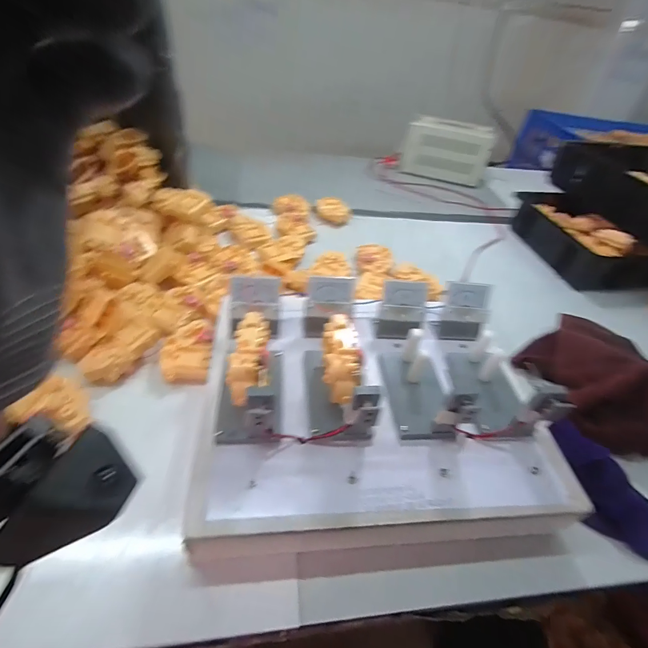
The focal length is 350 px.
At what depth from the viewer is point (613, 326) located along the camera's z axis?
0.706 metres

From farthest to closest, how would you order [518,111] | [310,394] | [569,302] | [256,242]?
[518,111] > [569,302] > [256,242] > [310,394]

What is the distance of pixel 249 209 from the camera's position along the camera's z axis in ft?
2.615

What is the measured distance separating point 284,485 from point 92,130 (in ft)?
2.057

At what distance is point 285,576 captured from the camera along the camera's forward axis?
34.2 cm

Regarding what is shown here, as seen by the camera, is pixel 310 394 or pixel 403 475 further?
pixel 310 394

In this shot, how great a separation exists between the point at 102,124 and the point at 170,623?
27.68 inches

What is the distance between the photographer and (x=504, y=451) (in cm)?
39.3

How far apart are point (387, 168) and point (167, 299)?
876 millimetres

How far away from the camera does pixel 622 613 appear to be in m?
0.907

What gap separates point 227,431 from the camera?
1.167 ft

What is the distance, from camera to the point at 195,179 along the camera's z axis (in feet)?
3.187

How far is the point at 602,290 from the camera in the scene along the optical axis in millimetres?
773

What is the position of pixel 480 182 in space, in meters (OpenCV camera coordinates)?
(0.500, -0.453, 1.130)

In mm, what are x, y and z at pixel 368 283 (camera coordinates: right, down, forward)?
(82, -76, 657)

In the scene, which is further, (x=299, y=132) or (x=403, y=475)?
(x=299, y=132)

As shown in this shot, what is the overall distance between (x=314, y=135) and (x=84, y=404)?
4.221 ft

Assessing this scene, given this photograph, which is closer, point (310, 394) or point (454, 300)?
point (310, 394)

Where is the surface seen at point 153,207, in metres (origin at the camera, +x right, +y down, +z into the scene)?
(-0.295, -0.201, 0.613)

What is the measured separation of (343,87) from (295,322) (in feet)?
4.289

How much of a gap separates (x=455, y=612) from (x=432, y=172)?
109.3 cm

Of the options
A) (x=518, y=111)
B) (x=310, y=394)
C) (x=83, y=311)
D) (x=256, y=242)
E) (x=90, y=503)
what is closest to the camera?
(x=90, y=503)

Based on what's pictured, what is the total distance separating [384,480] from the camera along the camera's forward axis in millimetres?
354
